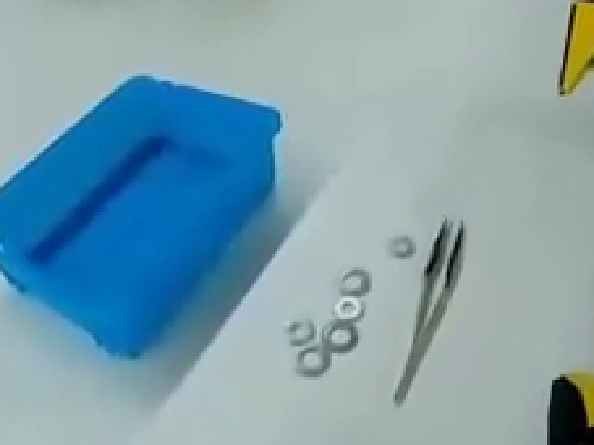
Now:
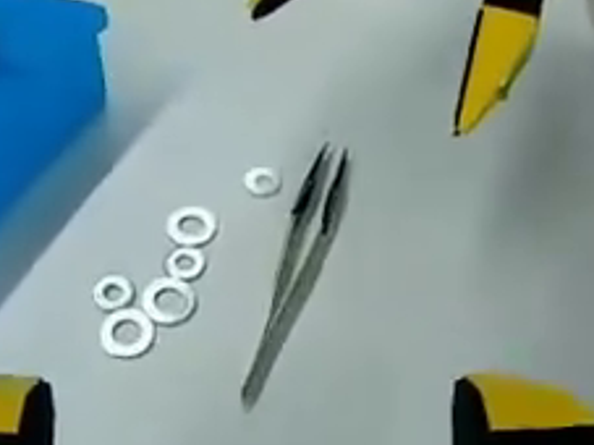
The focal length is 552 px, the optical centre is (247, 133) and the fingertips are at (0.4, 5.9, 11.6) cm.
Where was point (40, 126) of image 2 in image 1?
[229, 204]
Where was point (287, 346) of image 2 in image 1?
[422, 366]
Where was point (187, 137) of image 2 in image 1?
[343, 210]
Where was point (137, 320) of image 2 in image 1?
[315, 350]
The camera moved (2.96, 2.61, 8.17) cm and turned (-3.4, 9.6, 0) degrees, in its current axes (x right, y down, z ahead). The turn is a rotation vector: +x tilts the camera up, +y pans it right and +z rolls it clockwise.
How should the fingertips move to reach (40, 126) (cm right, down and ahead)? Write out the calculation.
Match in image 1: (229, 204)
Lens distortion: too large to triangulate
Depth ~ 22.8 cm
Right of the camera ~ -9.0 cm
Down from the camera ~ -0.3 cm
From the fingertips = (right, down, depth) - fingertips = (-9.0, -0.3, 22.8) - (0.4, 5.9, 11.6) = (-9.4, -6.2, 11.2) cm
Between the fingers? no
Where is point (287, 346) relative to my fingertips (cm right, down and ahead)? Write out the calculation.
Match in image 1: (422, 366)
Lens distortion: too large to triangulate
Depth ~ 17.9 cm
Right of the camera ~ 1.4 cm
Down from the camera ~ 7.3 cm
From the fingertips = (right, down, depth) - fingertips = (1.4, 7.3, 17.9) - (0.4, 5.9, 11.6) = (1.0, 1.4, 6.3) cm
Between the fingers? no
